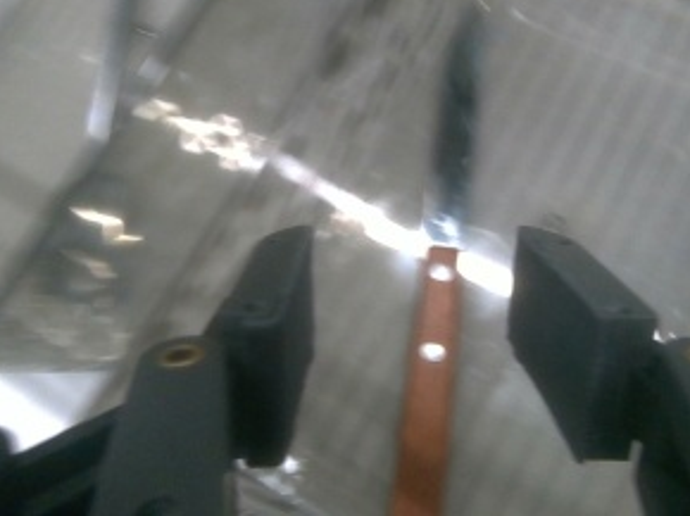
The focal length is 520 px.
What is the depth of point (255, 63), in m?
0.222
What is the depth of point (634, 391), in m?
0.071
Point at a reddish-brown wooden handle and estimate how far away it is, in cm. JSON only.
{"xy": [424, 433], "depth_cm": 17.3}
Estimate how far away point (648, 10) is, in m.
0.210
